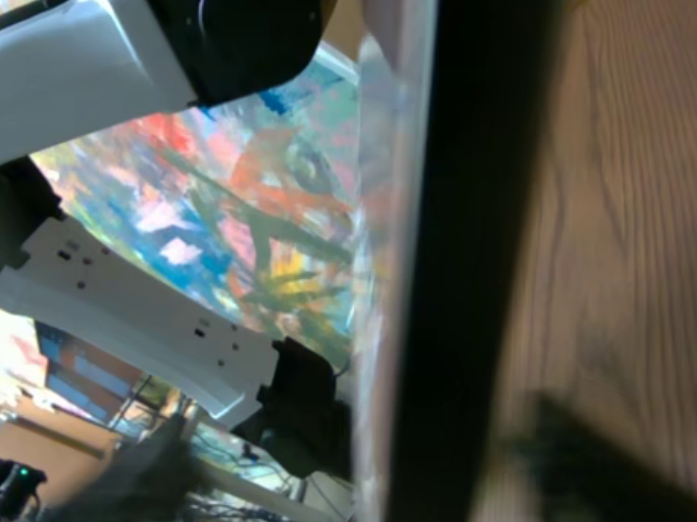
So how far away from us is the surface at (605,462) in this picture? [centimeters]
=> 7.3 cm
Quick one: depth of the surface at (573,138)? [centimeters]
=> 48.7 cm
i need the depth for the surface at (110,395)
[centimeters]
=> 220.9 cm
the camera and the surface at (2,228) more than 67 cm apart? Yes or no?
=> no
